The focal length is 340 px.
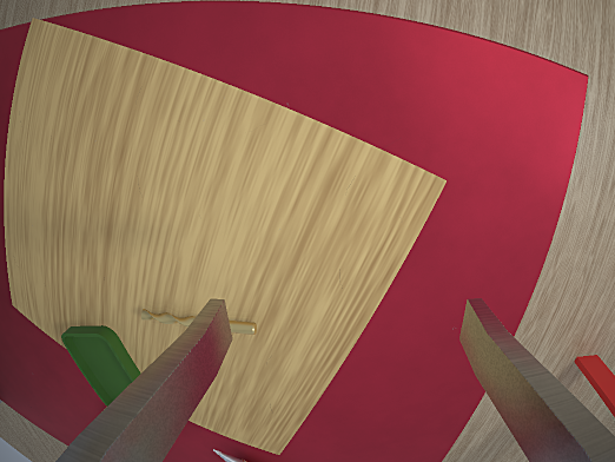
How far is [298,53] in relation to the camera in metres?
0.196

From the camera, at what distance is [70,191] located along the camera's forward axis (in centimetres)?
25.5

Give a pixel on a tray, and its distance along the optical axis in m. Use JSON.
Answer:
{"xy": [101, 360], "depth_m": 0.325}

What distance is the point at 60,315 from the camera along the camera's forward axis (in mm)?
316

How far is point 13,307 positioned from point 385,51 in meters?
0.533

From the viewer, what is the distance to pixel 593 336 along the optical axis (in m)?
1.110

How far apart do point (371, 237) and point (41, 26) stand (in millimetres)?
354

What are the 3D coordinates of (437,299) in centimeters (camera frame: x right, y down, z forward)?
(10.0, 5.5, 24.6)

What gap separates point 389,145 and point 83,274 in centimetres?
30.6

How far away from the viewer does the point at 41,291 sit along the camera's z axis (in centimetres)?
30.9

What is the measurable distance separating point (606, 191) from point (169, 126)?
4.499ft

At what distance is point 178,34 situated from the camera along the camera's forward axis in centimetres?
19.9

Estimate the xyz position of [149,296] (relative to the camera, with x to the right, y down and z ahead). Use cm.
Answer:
(-14.4, 6.1, 28.0)

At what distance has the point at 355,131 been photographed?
0.687 feet

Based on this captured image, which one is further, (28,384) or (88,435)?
(28,384)

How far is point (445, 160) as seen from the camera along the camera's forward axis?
8.19 inches
